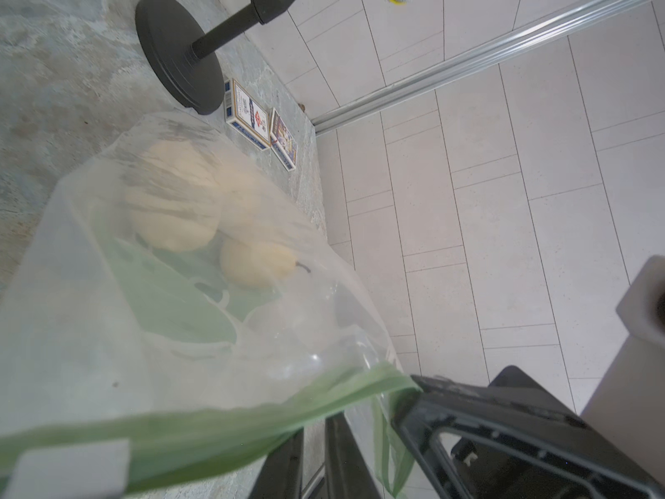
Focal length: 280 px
Input: The spot at (415, 109) or the spot at (280, 424), farther from camera? Reply in plain English.
Output: The more distant is the spot at (415, 109).
Input: depth from camera for the spot at (434, 267)
Reply in plain English.
Output: 25.1 inches.
Input: The spot at (311, 160): more than 50 inches from the lens or not? (yes/no)
Output: No
Input: The spot at (311, 160) from the spot at (434, 267), distance? Reply in plain English.
Output: The distance is about 14.4 inches.
Input: I'm wondering how far the spot at (454, 46) is from the spot at (415, 109). Reply in plain English.
Output: About 5.1 inches.
